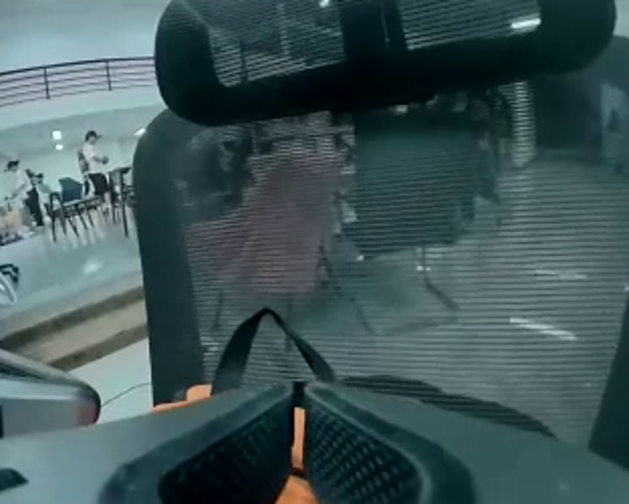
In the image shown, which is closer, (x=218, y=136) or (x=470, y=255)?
(x=470, y=255)

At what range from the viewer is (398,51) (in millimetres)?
206

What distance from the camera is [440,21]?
18.2 cm

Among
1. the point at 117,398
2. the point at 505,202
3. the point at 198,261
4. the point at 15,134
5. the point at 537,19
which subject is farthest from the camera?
the point at 15,134

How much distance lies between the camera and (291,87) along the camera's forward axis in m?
0.244

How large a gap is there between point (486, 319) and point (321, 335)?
0.466 feet

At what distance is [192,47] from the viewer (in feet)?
0.721

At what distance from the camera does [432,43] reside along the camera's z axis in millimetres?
194

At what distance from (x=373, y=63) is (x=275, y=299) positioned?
0.732ft

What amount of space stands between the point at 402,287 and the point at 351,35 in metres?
0.212

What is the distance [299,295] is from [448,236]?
0.454 feet

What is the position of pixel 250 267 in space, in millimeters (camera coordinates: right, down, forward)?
(-61, 15, 288)

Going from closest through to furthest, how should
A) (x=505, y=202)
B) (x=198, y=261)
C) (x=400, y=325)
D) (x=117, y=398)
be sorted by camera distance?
(x=505, y=202)
(x=400, y=325)
(x=198, y=261)
(x=117, y=398)

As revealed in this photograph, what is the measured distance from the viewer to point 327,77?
234 mm

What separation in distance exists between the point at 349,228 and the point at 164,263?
193mm

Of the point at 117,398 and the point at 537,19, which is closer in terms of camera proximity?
the point at 537,19

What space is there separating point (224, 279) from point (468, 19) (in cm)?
30.4

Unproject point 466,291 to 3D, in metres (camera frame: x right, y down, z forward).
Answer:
(0.124, 0.033, 0.236)

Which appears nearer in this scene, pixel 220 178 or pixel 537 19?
pixel 537 19

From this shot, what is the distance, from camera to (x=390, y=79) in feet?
0.731

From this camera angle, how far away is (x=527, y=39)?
0.161 metres

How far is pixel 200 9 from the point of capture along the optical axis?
21.1 centimetres

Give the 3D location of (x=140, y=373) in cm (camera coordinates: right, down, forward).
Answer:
(-84.7, 61.3, 131.0)
